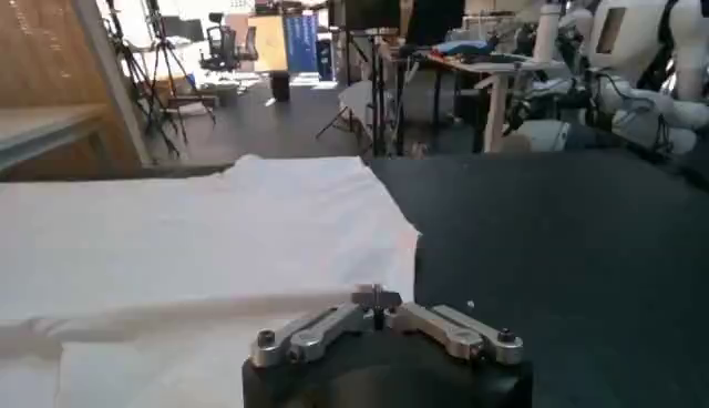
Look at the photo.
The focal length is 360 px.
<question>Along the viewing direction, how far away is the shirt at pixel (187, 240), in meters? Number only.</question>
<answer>0.367</answer>
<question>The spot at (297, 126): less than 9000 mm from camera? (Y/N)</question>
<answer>Y</answer>
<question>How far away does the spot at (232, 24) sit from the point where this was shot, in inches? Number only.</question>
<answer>234.5</answer>
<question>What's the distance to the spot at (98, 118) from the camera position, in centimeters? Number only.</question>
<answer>105.2</answer>
